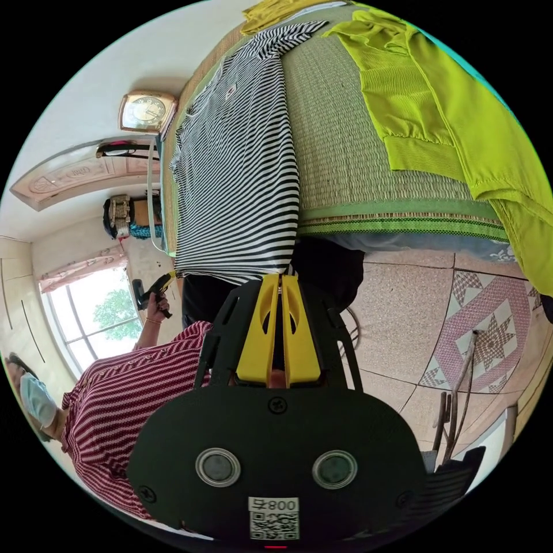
**Question:** How far is the spot at pixel 408,192 from where the picture was taken? Use inches.
**Answer:** 4.1 inches.

**Question:** Work out how far the spot at pixel 299,139 is from the camera's viewpoint. Use inches.
**Answer:** 6.5 inches.

**Question:** From the camera, how far is the spot at pixel 344,290? Use inches.
**Answer:** 10.3 inches.

**Question:** How far away does the spot at pixel 303,293 sit from the point where this was shot? Use inches.
**Answer:** 3.9 inches.

**Question:** Is the spot at pixel 411,301 less than 50 inches out from the lens?
**Answer:** Yep.

**Question:** what depth is the spot at pixel 240,311 at
Use inches.
**Answer:** 3.4 inches.

**Question:** Distance, the spot at pixel 344,290 to the spot at pixel 411,301? Use inches.
**Answer:** 20.2 inches.

